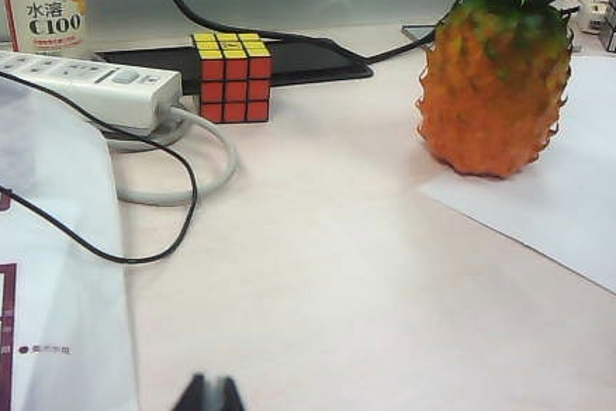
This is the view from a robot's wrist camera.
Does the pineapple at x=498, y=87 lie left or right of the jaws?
right
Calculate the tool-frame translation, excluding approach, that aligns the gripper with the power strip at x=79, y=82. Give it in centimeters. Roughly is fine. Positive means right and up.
[-14, -12]
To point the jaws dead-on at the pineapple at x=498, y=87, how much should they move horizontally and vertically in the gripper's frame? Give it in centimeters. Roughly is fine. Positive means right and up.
[15, -10]
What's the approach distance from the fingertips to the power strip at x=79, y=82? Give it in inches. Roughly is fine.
14
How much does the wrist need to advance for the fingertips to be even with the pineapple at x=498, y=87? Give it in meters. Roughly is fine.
0.32
